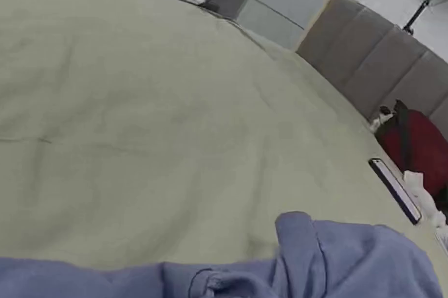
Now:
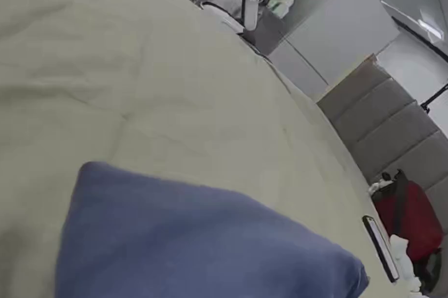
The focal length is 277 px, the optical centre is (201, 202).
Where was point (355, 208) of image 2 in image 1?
[358, 156]
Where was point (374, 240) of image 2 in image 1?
[386, 183]
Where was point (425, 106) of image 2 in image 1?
[408, 28]
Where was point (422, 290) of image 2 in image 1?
out of view
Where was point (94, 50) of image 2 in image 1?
[10, 77]
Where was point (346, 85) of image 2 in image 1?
[321, 26]
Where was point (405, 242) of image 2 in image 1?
[420, 176]
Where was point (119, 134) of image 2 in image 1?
[39, 164]
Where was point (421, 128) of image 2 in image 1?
[410, 51]
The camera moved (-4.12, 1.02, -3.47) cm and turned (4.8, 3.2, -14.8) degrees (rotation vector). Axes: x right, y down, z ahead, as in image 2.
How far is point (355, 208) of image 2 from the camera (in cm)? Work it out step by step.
Same point in image 1: (358, 156)
Lens distortion: too large to triangulate
Depth by eye: about 53.8 cm
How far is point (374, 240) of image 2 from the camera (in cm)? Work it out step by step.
Same point in image 1: (386, 183)
Lens distortion: too large to triangulate
Depth by eye: about 50.9 cm
